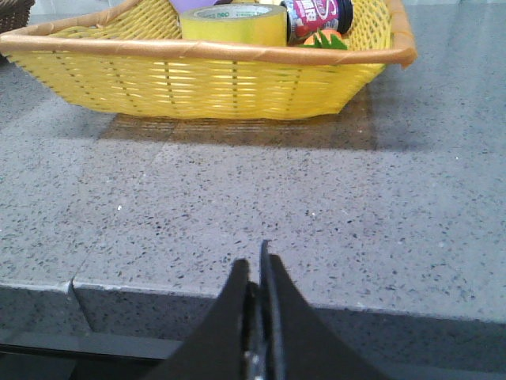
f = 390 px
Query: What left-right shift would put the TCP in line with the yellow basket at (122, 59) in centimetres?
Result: 9.1cm to the left, roughly.
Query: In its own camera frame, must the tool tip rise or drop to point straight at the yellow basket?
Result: Move the hand up.
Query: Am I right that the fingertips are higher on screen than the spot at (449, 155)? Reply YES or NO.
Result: NO.
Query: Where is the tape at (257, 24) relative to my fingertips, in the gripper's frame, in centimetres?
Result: It's 0.1cm to the right, 8.0cm up and 30.0cm forward.
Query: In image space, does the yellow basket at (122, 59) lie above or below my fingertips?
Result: In the frame, the yellow basket at (122, 59) is above the fingertips.
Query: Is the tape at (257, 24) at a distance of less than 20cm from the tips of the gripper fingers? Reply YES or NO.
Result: NO
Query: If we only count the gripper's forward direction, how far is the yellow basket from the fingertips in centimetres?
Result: Something like 17.7cm.
